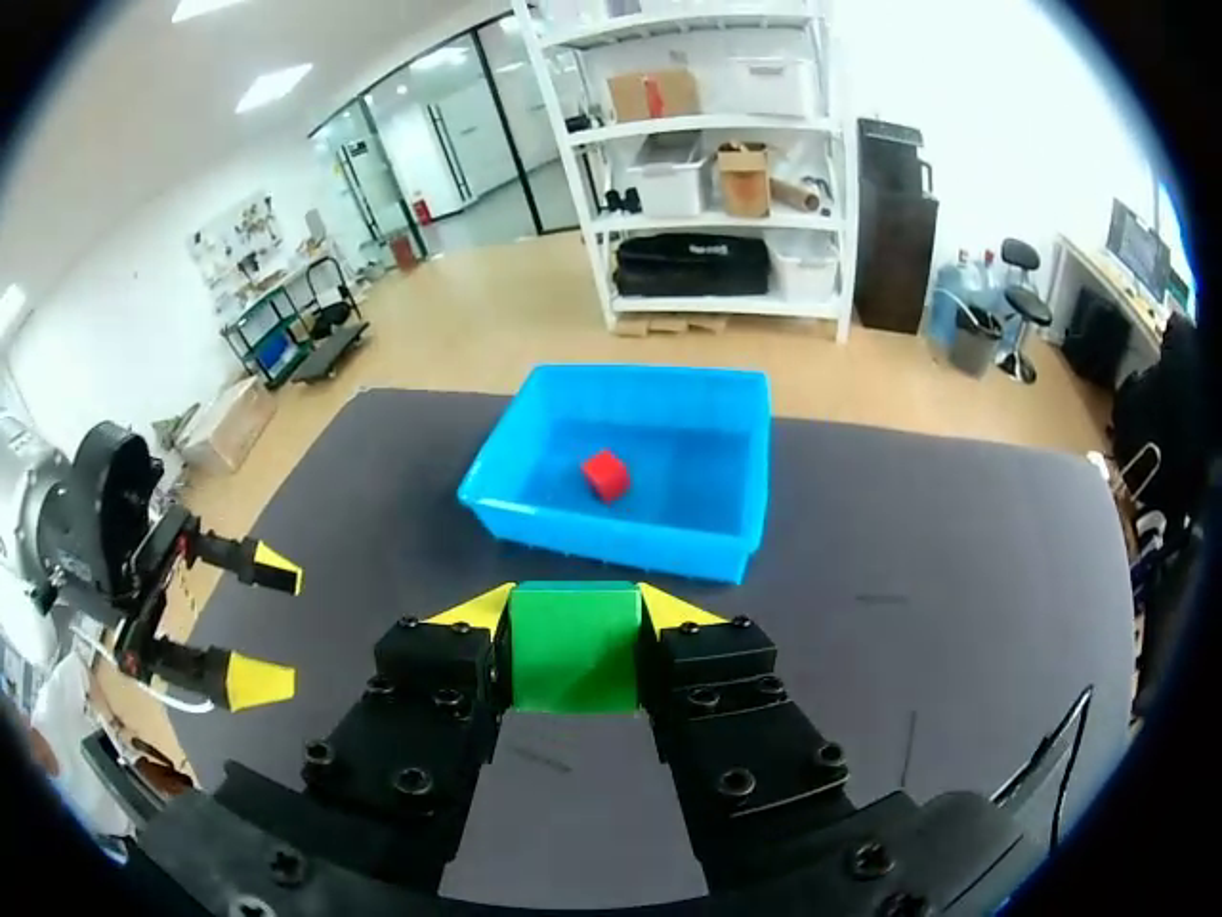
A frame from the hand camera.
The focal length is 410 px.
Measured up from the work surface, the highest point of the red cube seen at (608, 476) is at thirty-two millimetres.
